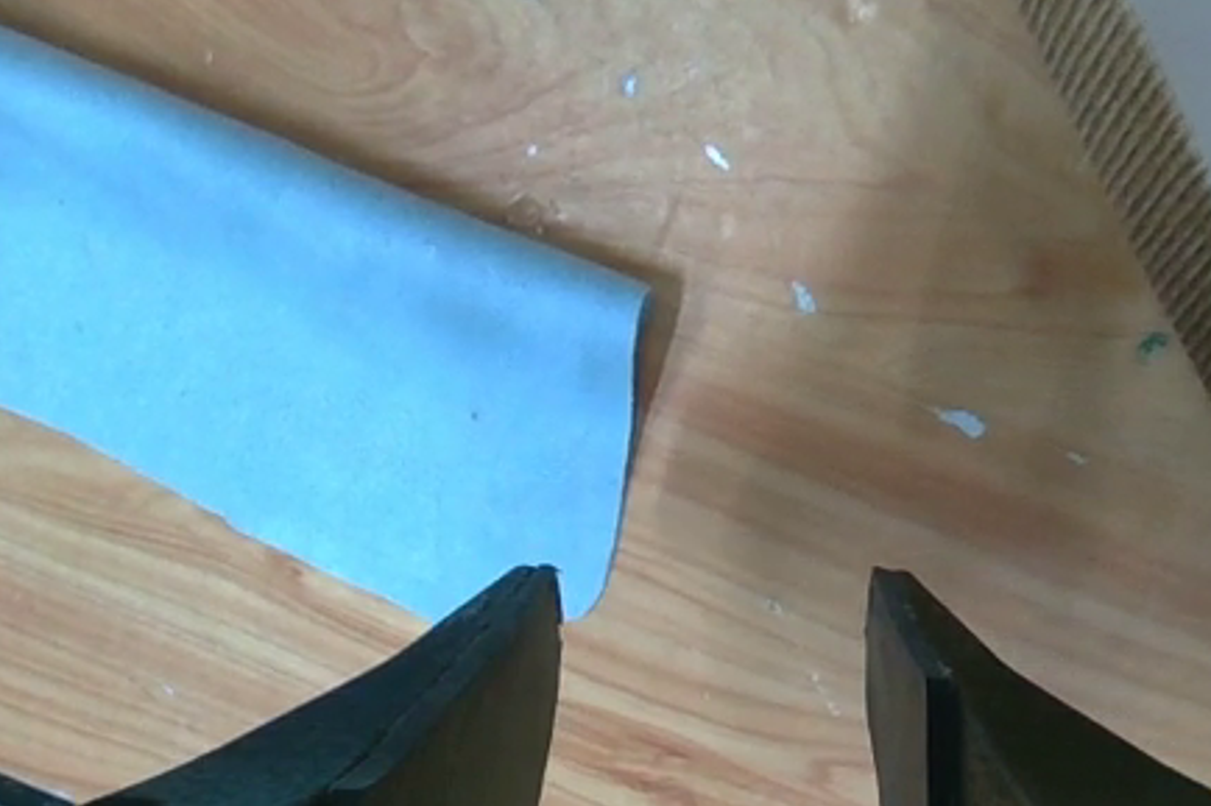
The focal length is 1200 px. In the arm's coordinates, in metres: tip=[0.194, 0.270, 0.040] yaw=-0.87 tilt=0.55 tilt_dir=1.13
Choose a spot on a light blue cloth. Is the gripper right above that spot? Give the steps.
Light blue cloth: pixel (319, 350)
Going straight down, the gripper lands at: (757, 523)
Gap right in the picture ~ -0.064 m
Gap up in the picture ~ 0.022 m
Picture right, in the arm's axes = (cos(yaw), sin(yaw)) = (cos(-0.87), sin(-0.87)) = (0.645, -0.764)
Picture up, in the arm's axes = (-sin(yaw), cos(yaw)) = (0.764, 0.645)
Move = gap right * picture right + gap up * picture up = -0.064 * (0.645, -0.764) + 0.022 * (0.764, 0.645) = (-0.024, 0.063) m
New position = tip + move = (0.194, 0.270) + (-0.024, 0.063) = (0.170, 0.333) m
Distance to move = sqrt((-0.024)**2 + 0.063**2) = 0.067 m
Lined up (within 0.02 m)? 0.067 >= 0.02, so no
